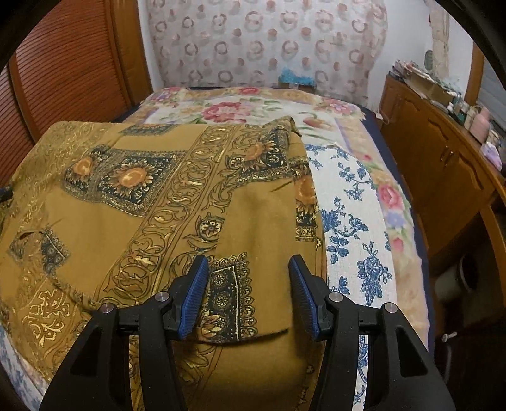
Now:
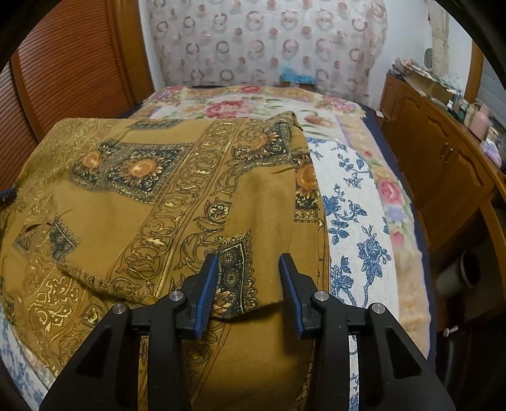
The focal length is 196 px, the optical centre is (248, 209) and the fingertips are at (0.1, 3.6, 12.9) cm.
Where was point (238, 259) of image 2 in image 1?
[230, 282]
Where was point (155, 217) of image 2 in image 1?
[144, 233]
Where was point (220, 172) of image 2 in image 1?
[213, 183]
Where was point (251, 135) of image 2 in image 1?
[246, 143]
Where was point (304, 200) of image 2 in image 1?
[301, 216]
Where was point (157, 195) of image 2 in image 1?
[147, 208]
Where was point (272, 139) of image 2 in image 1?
[269, 148]
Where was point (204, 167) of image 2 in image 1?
[196, 178]
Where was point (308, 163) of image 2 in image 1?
[306, 175]
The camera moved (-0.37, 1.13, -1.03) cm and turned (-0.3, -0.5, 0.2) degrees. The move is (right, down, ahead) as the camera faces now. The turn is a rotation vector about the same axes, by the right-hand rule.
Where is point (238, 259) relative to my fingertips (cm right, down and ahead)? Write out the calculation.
Match in image 1: (230, 282)
Lens distortion: too large to triangulate
Depth by eye ≈ 12.2 cm
Right of the camera = (x - centre x) · depth / focal length = (238 - 248) · 12.2 / 196 = -0.6 cm
Down from the camera = (y - centre y) · depth / focal length = (259 - 209) · 12.2 / 196 = 3.1 cm
Offset = (right, down, depth) - fingertips = (-0.6, 3.1, 12.2) - (0.1, 3.6, 12.9) = (-0.7, -0.5, -0.7) cm
If I closed now, would that point be between the fingertips? yes
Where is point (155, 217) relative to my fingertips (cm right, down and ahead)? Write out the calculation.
Match in image 1: (144, 233)
Lens distortion: too large to triangulate
Depth by eye ≈ 14.8 cm
Right of the camera ≈ -7.6 cm
Down from the camera ≈ 0.7 cm
Offset = (right, down, depth) - fingertips = (-7.6, 0.7, 14.8) - (0.1, 3.6, 12.9) = (-7.7, -2.9, 1.9) cm
If I closed now, would that point be between the fingertips? no
